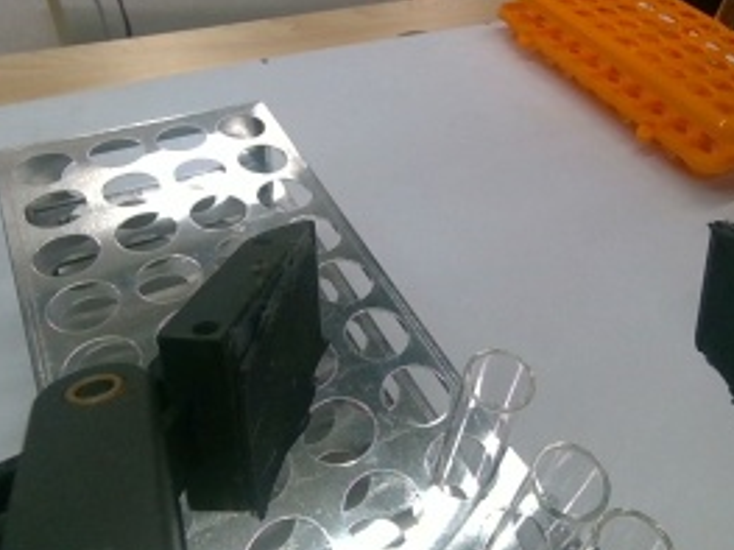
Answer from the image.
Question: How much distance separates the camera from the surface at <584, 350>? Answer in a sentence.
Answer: Measured from the camera, the surface at <584, 350> is 272 millimetres away.

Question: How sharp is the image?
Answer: Slightly blurry and low resolution

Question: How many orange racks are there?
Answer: There is one orange rack.

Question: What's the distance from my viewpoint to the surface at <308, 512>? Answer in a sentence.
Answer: In this image, the depth of the surface at <308, 512> is roughly 146 millimetres.

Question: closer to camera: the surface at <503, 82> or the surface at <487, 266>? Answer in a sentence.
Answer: Of the surface at <503, 82> and the surface at <487, 266>, the camera is closer to the surface at <487, 266>.

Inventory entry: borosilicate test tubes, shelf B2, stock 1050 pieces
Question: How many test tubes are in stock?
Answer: There are 1050 pieces in stock.

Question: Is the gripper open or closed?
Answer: The gripper is open.

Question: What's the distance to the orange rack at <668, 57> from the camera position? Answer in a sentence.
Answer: Seen from the camera, the orange rack at <668, 57> lies at a depth of 382 millimetres.

